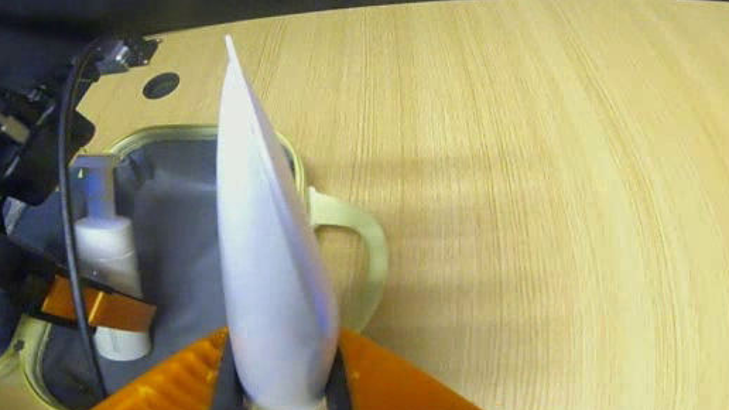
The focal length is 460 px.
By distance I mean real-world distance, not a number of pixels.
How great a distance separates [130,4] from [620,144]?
2.104 ft

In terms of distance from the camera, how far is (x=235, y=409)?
0.102m

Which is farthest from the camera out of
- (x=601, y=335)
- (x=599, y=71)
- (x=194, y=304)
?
(x=599, y=71)

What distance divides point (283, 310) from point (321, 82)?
0.446m

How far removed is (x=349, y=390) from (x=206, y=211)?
1.124ft

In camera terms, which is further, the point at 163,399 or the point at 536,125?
the point at 536,125

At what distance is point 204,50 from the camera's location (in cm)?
57.7

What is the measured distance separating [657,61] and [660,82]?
0.142 ft

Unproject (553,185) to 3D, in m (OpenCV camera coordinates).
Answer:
(0.176, -0.014, 0.399)

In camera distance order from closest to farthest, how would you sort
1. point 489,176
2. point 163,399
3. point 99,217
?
point 163,399, point 99,217, point 489,176

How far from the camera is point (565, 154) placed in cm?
41.4

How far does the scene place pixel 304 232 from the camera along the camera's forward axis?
0.107 m

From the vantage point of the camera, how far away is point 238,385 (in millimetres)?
116

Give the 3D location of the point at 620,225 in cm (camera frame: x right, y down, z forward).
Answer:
(23.4, 3.0, 36.7)

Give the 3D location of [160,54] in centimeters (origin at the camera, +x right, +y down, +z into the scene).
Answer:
(-29.8, -24.9, 58.8)

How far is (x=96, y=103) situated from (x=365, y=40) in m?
0.394

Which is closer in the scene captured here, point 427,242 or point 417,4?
point 427,242

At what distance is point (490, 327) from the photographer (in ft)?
1.118

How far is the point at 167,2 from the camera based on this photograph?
51.4 cm

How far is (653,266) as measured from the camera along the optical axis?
0.341 m

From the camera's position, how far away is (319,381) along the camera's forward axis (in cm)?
12.0

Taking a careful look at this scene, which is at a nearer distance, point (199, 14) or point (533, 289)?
point (533, 289)

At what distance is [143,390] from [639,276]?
37.9cm
